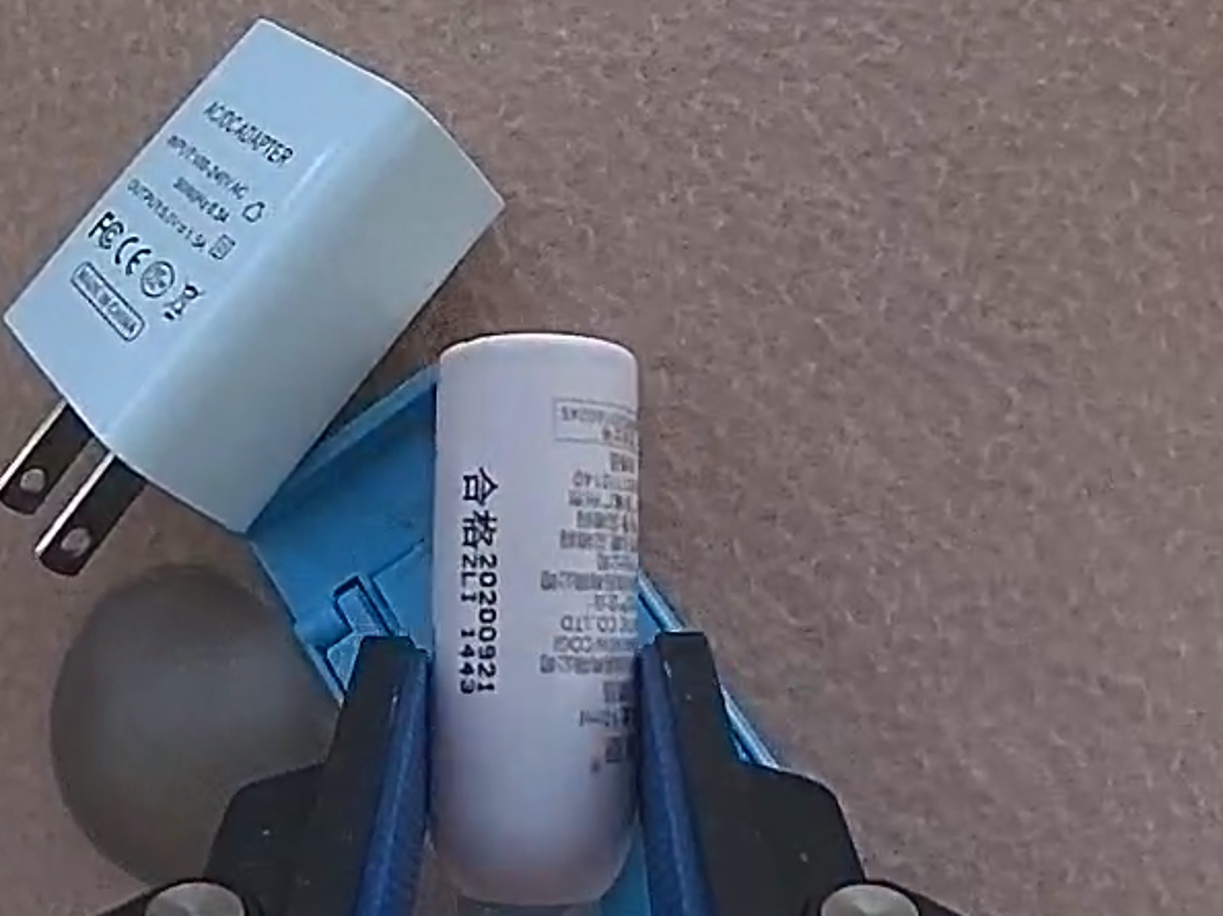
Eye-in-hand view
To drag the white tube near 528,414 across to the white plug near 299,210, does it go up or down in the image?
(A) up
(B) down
A
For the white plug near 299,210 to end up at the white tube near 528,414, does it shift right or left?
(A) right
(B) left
A
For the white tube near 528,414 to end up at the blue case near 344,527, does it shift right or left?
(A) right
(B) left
B
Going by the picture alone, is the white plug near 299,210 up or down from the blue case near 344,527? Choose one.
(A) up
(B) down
A
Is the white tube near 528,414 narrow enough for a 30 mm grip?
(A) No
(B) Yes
B
